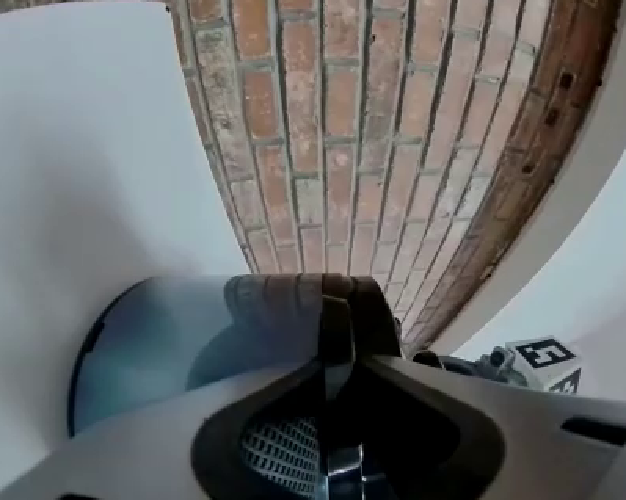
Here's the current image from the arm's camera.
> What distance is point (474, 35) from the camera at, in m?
0.214 metres
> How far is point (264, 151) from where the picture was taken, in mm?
369 millimetres
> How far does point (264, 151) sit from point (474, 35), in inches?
14.5 inches
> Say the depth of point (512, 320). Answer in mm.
593 millimetres
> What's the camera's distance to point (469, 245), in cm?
53.6 centimetres
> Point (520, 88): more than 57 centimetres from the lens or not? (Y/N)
N
